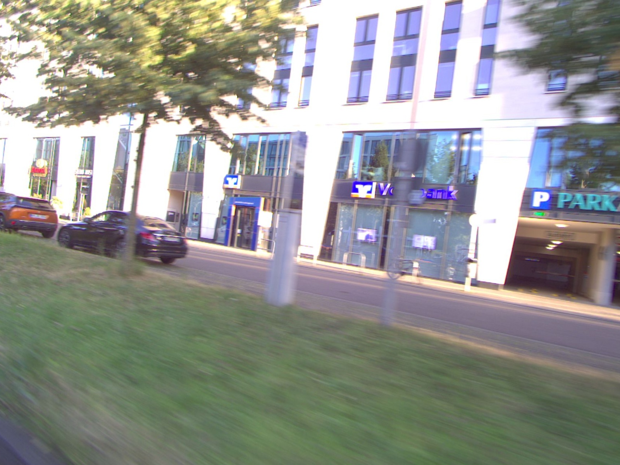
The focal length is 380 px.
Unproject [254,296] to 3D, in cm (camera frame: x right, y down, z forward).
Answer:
(-108, 119, 745)

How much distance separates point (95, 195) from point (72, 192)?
12.2ft

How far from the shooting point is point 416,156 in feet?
19.5

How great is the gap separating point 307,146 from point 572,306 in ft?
40.5

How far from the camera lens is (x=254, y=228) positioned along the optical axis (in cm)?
2293

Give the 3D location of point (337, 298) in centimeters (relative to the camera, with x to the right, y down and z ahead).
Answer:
(72, 162, 976)

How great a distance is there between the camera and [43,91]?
19.2 ft

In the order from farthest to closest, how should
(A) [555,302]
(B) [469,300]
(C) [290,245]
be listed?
(A) [555,302] > (B) [469,300] > (C) [290,245]

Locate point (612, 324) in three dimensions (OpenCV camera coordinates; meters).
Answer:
(8.64, 2.53, 10.41)

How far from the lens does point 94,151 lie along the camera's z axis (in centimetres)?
3221

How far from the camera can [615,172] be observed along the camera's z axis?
4.85 metres

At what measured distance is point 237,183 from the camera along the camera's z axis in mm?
24181

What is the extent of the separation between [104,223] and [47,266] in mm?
3665

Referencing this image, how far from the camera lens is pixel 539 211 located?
15645 mm

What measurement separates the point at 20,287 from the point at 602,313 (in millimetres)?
15964

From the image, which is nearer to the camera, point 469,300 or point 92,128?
point 92,128

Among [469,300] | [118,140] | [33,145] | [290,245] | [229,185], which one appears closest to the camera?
[290,245]

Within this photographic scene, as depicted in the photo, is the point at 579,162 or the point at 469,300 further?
the point at 469,300

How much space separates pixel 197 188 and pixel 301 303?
20.5 meters

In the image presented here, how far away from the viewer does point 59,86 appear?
5755 mm

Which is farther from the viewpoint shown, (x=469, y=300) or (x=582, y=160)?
(x=469, y=300)

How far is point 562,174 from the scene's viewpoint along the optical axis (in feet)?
14.0

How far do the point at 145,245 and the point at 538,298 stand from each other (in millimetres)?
14680
